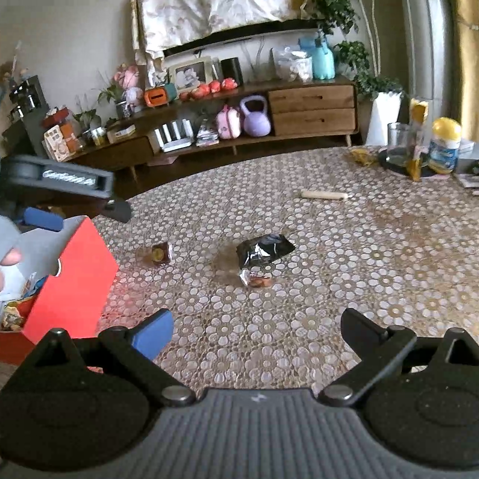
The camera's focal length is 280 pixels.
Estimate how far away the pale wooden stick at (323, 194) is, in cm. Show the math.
True span ≈ 8.4 cm
Endpoints: (300, 193), (348, 197)
Span in the image = √((348 - 300)² + (197 - 193)²) = 48 px
Depth = focal length · true span / span in the image = 280 · 8.4 / 48 = 49.0 cm
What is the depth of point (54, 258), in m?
0.407
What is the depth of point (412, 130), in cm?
43.1
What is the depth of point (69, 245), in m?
0.309
